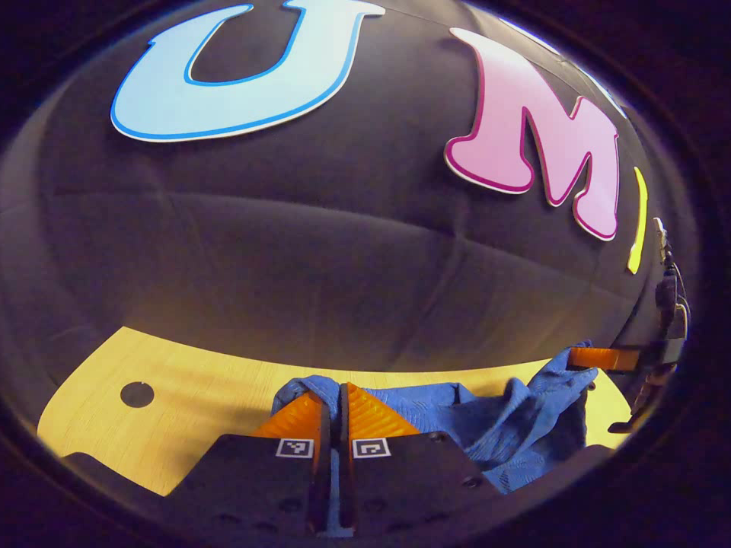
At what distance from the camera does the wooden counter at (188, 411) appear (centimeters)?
18.8 centimeters.
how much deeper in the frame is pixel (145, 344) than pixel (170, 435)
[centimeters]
11.6 centimeters.
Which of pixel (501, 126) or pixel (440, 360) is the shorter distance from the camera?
Pixel (501, 126).
